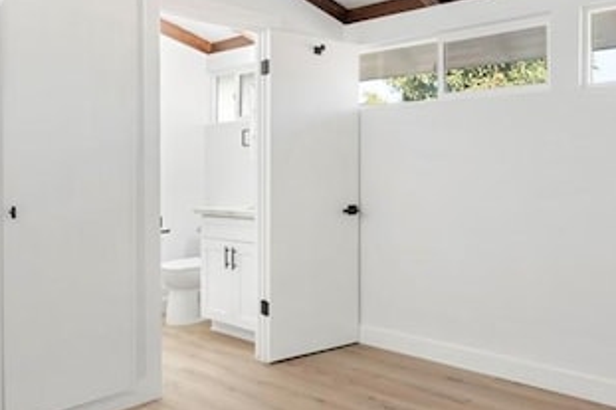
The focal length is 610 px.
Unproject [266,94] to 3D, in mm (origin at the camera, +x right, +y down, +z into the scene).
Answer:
(-261, -714, 3918)

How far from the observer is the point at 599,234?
320 cm

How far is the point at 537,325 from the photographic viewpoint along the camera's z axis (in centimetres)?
346

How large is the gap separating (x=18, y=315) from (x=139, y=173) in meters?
0.89

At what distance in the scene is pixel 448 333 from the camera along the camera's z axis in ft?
12.8

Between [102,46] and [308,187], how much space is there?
5.19ft

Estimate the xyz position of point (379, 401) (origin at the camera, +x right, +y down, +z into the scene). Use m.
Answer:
(0.39, 1.04, 3.27)

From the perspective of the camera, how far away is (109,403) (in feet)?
10.4

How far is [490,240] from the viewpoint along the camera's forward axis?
3673mm

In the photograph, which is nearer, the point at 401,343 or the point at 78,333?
the point at 78,333

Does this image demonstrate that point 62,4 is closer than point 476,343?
Yes

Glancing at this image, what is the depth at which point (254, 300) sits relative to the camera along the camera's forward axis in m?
4.31

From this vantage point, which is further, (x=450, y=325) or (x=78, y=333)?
(x=450, y=325)

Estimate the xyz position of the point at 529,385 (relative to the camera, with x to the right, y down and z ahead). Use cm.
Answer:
(128, 103, 348)

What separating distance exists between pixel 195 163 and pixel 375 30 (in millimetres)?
2490

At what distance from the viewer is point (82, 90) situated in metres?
3.00

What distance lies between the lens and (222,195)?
569 cm

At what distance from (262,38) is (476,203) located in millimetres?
1709

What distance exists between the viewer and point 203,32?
5.96 metres

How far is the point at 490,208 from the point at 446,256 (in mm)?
444

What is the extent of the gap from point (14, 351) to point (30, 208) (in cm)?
64
